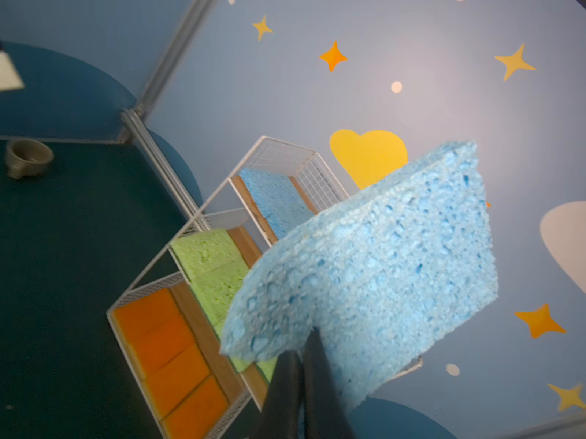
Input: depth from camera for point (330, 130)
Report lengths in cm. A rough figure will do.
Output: 56 cm.
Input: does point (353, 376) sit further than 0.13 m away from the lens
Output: No.
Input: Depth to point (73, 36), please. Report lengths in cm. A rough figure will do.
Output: 52 cm.
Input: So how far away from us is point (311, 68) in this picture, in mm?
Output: 553 mm.
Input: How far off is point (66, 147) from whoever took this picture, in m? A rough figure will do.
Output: 0.65 m.
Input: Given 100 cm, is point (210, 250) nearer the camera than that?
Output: Yes.
